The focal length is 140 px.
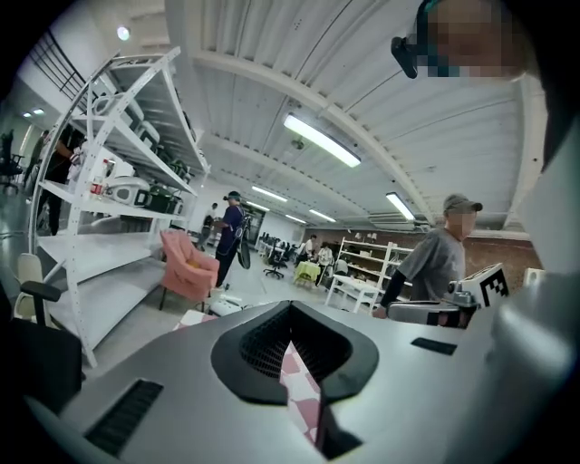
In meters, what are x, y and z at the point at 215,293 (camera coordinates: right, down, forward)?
(-1.226, 0.994, 1.979)

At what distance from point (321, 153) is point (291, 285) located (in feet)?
10.801

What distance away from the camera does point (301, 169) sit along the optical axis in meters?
3.155

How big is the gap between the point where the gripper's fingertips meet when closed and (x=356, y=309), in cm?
254.9

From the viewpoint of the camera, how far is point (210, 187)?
469.2cm

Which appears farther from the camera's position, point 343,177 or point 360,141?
point 343,177

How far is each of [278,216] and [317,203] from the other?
4.929 ft

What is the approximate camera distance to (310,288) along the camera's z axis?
12.741 ft

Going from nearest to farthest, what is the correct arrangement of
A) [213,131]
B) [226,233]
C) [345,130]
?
1. [345,130]
2. [226,233]
3. [213,131]

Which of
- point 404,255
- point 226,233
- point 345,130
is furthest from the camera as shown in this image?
point 404,255

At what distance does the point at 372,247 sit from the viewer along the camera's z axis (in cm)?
425.3

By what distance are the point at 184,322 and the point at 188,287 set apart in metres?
1.092

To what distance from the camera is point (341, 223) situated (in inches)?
201.55

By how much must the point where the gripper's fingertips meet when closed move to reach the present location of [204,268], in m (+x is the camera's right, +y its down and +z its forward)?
(-1.147, 0.426, 1.510)

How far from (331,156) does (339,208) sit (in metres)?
2.591

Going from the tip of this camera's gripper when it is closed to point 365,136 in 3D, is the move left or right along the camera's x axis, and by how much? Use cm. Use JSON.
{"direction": "right", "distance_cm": 101.0}

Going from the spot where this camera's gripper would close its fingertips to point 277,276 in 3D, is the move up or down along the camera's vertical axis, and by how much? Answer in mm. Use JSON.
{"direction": "down", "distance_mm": 1318}

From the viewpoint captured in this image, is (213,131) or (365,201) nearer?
(213,131)

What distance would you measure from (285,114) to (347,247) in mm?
4643

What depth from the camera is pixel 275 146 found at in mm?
2570

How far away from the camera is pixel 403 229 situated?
3.546 metres

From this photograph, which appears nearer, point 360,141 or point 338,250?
point 360,141

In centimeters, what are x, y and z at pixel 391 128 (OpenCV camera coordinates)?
(129.9, -134.9, 126.4)

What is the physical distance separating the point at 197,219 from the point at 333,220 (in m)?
5.210

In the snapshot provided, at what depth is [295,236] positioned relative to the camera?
16.662ft

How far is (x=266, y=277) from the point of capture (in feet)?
12.169

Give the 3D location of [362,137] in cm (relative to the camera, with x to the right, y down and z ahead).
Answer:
(96.2, -126.3, 146.6)
